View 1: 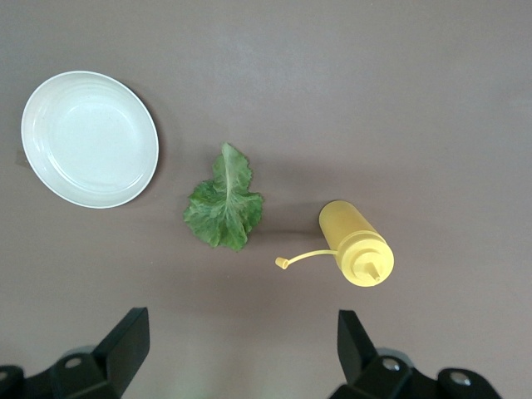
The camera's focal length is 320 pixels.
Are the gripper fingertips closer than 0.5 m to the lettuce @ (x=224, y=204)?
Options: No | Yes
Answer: Yes
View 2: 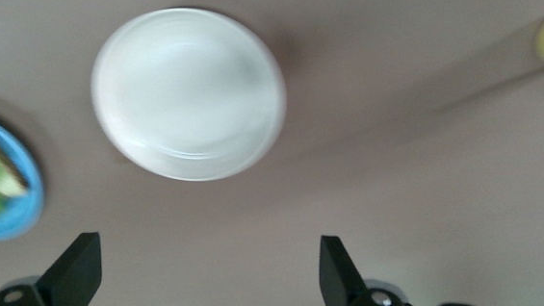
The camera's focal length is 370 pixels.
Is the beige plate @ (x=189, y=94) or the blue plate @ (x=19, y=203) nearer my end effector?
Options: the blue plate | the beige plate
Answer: the beige plate
